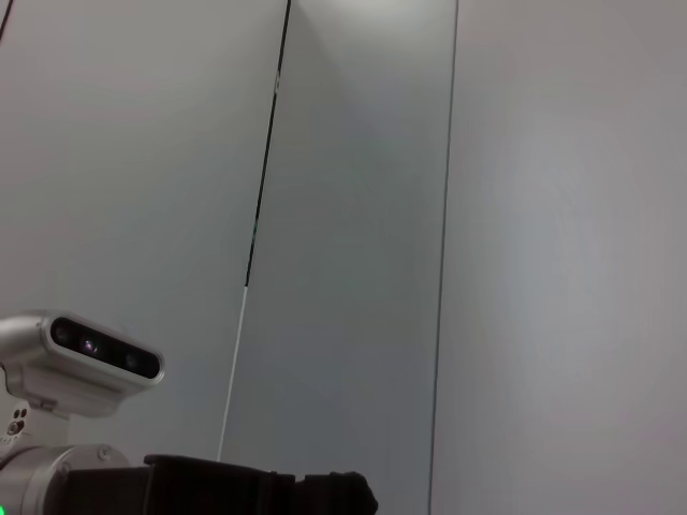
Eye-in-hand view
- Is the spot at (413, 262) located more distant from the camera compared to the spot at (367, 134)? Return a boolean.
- false
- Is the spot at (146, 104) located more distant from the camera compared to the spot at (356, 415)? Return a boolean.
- true
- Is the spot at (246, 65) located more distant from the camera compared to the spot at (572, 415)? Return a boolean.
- true
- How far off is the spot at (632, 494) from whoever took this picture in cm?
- 49.4 cm
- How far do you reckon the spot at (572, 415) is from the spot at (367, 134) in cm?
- 48.1 cm
